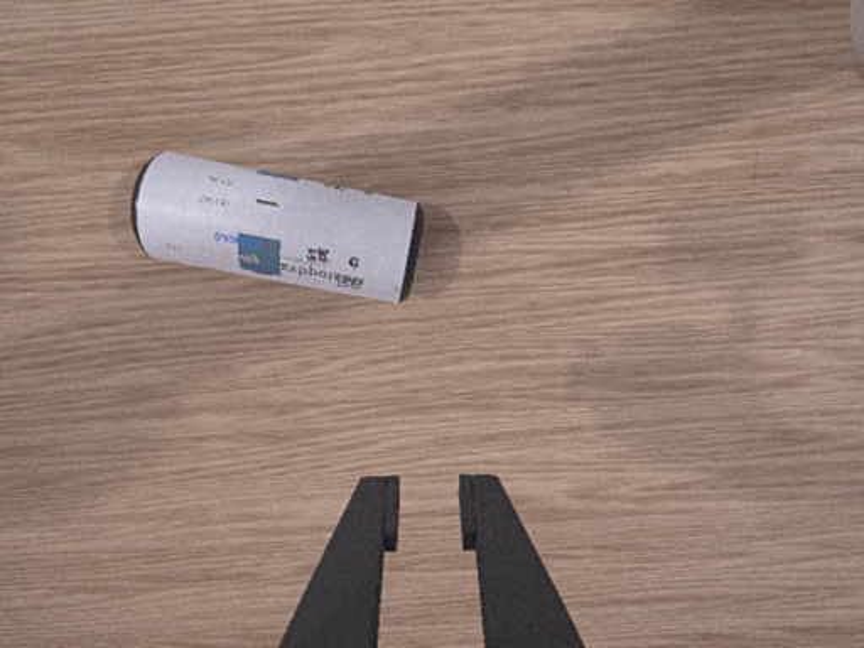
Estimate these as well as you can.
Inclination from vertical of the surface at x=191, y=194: 61°
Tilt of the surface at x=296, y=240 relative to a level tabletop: 4°
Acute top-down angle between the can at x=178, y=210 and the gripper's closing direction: 12°
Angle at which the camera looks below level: 70°
